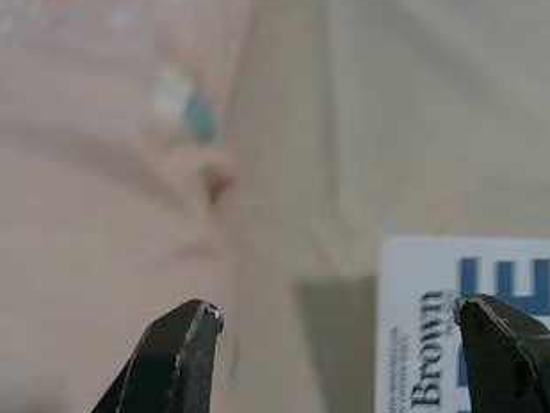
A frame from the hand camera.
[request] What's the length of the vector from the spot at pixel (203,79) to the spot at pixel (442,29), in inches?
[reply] 7.5 in.
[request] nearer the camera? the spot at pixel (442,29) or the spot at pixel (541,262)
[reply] The spot at pixel (541,262).
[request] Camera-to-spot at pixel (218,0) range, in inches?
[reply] 15.8 in.
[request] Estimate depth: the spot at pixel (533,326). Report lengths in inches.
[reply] 3.7 in.
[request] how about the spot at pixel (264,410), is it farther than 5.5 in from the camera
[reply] Yes.
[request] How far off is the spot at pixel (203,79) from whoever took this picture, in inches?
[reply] 14.1 in.
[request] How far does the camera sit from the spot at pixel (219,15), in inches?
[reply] 15.7 in.
